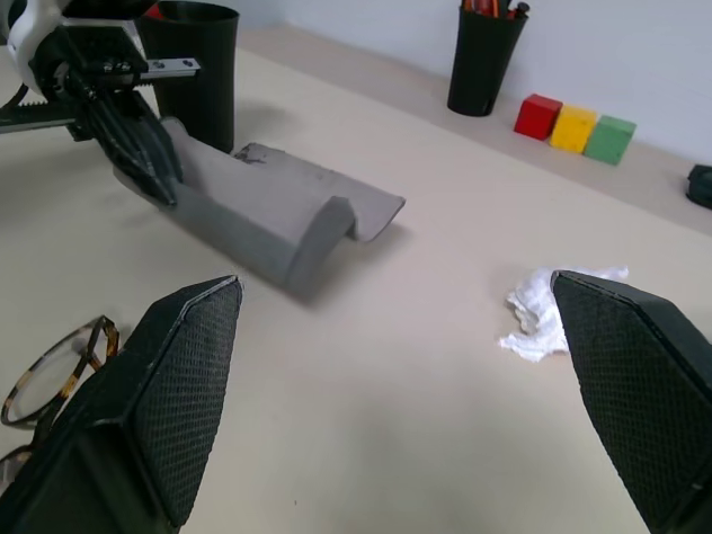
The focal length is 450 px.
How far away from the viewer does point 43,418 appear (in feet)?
0.58

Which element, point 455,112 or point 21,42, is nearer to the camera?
point 21,42

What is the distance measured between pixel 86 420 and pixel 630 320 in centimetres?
8.1

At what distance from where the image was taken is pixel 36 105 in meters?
0.24

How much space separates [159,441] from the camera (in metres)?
0.06

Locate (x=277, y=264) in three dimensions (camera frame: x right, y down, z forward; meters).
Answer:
(-0.045, -0.002, 0.257)

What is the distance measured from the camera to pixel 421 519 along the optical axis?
0.582ft

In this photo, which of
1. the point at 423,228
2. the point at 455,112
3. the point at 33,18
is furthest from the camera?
the point at 455,112

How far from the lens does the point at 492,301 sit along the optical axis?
0.29m

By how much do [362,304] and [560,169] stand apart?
0.31m

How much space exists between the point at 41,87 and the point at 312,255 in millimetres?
187

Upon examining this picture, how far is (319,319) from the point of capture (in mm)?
261

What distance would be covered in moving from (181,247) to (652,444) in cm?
28.5

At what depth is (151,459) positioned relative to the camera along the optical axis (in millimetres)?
60

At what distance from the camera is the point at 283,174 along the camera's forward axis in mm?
371

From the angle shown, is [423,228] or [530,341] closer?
[530,341]

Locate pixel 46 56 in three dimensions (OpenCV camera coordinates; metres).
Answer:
(-0.174, -0.118, 0.246)

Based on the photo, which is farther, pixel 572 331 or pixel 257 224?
pixel 257 224

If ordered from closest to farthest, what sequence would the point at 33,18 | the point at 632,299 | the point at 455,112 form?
the point at 632,299 < the point at 33,18 < the point at 455,112

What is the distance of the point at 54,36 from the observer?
24.2 cm

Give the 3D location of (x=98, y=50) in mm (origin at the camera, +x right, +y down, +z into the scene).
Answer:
(-146, -123, 249)

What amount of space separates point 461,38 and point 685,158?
0.31 meters

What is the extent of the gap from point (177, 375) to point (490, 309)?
0.25 metres
